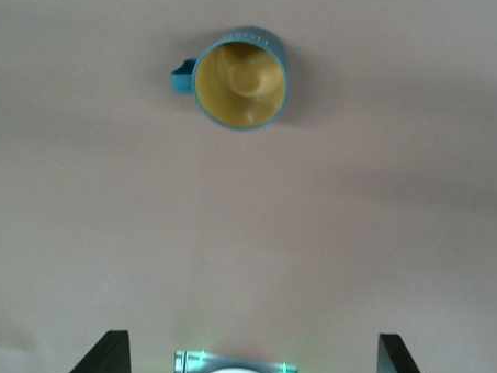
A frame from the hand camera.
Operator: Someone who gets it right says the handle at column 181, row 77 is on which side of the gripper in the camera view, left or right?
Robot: Left.
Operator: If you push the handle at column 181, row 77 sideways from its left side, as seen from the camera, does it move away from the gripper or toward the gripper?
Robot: Toward the gripper.
